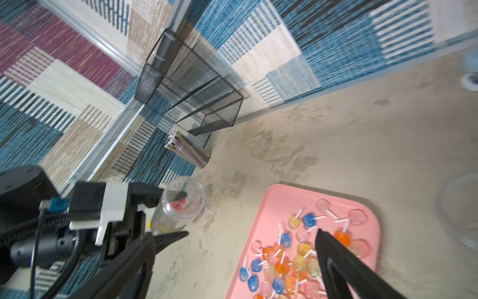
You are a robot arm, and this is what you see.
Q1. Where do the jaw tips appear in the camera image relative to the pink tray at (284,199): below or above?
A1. The jaw tips appear below the pink tray at (284,199) in the camera image.

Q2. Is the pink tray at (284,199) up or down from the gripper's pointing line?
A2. You'd move down.

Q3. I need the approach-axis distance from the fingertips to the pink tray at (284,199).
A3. Around 22 cm to go.

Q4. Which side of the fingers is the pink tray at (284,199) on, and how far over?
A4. 10 cm to the right, more or less.

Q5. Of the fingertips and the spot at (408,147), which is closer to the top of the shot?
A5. The spot at (408,147) is nearer the top of the shot than the fingertips.

